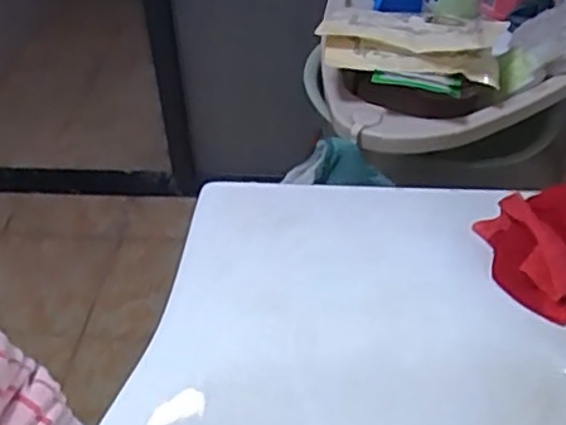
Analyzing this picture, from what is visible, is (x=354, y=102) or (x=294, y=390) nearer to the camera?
(x=294, y=390)

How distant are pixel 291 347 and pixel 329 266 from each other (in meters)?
0.073

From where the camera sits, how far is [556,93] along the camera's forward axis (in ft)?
2.356

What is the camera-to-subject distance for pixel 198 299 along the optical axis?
529mm

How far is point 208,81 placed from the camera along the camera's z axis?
78.03 inches

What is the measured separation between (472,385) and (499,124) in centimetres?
29.7

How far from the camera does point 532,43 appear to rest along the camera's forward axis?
0.745 metres

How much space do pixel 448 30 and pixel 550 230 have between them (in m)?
0.237

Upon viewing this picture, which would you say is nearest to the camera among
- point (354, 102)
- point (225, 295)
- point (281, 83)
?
point (225, 295)

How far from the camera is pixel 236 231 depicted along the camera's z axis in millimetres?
575

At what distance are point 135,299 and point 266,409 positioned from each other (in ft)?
3.778

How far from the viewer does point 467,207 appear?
1.886 ft

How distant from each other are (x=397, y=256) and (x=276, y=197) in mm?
116

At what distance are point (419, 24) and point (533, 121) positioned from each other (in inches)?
6.85

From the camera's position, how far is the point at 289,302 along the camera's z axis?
1.737 ft

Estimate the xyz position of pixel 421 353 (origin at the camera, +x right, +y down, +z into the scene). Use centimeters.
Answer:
(9.5, 9.5, 49.8)

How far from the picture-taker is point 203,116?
79.30 inches

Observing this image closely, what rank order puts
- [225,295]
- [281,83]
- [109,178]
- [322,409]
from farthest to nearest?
[109,178]
[281,83]
[225,295]
[322,409]

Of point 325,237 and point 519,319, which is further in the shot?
point 325,237

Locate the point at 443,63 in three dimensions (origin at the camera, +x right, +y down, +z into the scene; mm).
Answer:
(149, -138, 656)

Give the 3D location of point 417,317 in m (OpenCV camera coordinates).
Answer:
(0.096, 0.073, 0.515)

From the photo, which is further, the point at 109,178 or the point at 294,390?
the point at 109,178

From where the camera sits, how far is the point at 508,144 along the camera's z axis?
2.483 ft
